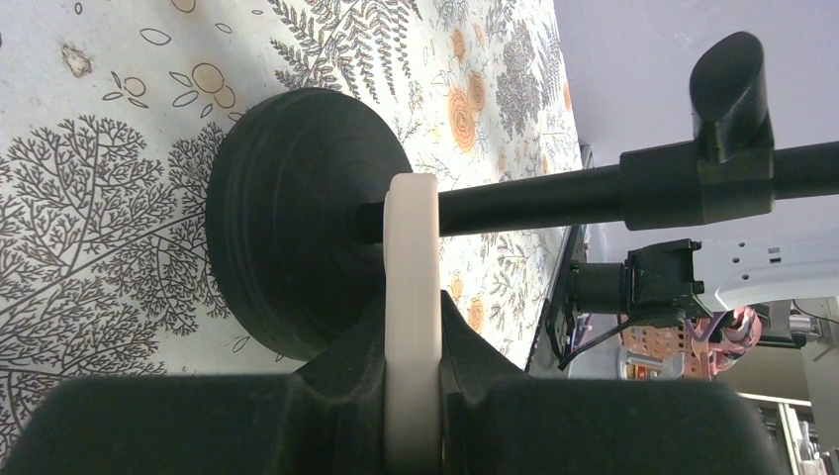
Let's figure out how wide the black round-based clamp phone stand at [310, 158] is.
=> 5.3cm
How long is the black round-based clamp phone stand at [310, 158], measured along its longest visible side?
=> 9.6cm
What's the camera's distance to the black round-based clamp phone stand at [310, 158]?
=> 14.7cm
